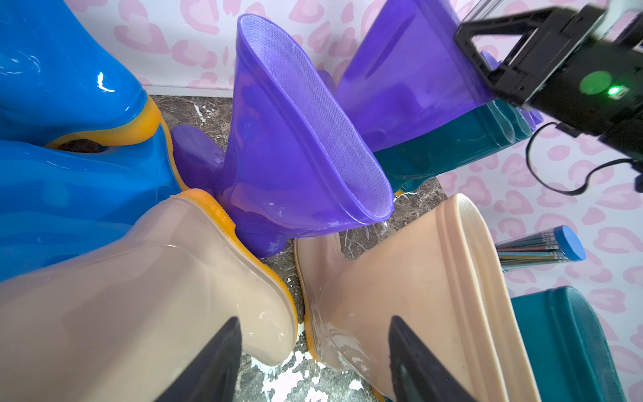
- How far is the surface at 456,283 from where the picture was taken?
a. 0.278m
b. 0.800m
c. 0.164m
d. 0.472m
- c
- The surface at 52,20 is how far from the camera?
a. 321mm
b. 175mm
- b
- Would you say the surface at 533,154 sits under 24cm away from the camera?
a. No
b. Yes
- a
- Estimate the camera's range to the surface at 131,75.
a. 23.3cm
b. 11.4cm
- a
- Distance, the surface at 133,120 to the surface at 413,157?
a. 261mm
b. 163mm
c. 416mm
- c
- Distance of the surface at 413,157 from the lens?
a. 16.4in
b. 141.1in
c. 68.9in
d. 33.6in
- a
